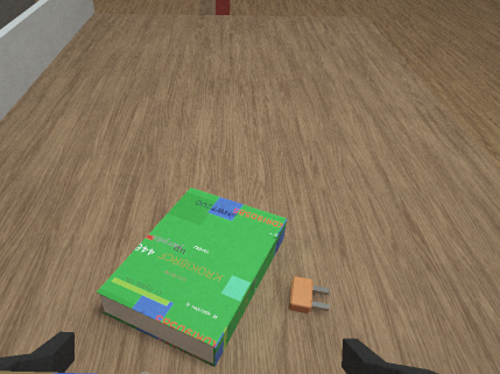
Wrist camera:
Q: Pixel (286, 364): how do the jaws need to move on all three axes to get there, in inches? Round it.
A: 3 inches to the right, 4 inches down, 9 inches forward
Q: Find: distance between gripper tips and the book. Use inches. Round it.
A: roughly 11 inches
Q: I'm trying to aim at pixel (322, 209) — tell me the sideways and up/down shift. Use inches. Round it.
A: 6 inches to the right, 2 inches up
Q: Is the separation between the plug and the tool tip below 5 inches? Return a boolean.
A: false
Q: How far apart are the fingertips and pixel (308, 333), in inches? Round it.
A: roughly 11 inches
